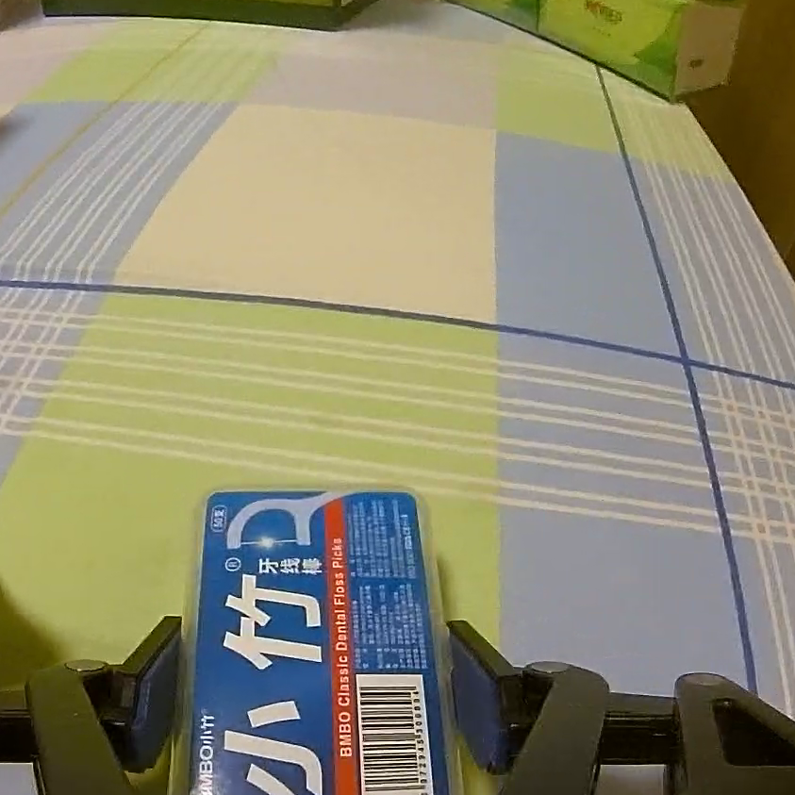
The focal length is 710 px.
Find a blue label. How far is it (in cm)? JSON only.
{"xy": [314, 719], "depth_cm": 11.5}
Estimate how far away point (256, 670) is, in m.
0.120
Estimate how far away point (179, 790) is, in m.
0.108
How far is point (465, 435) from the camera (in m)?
0.217
